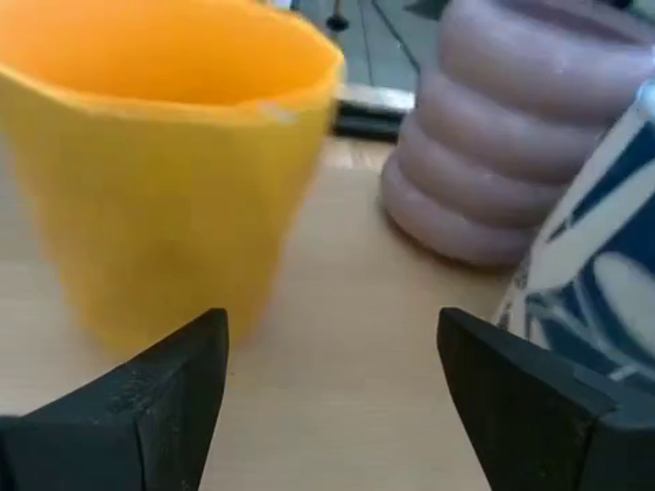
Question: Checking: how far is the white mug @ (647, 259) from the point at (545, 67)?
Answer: 3.5 inches

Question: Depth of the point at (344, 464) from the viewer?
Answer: 5.5 inches

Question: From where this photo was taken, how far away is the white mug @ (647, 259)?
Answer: 4.0 inches

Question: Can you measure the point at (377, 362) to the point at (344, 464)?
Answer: 1.7 inches

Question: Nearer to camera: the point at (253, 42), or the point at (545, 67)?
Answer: the point at (253, 42)

